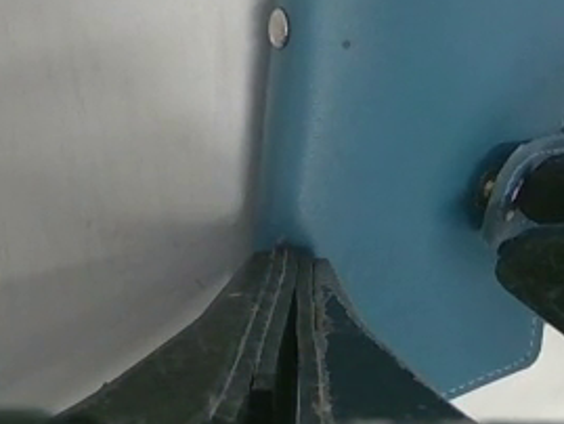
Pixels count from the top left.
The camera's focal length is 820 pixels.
[INFO] pixel 231,22 compared to pixel 411,395, nearer: pixel 411,395
[INFO] depth to pixel 548,66: 167 mm
[INFO] nearer item, pixel 317,64 vs pixel 445,271: pixel 317,64
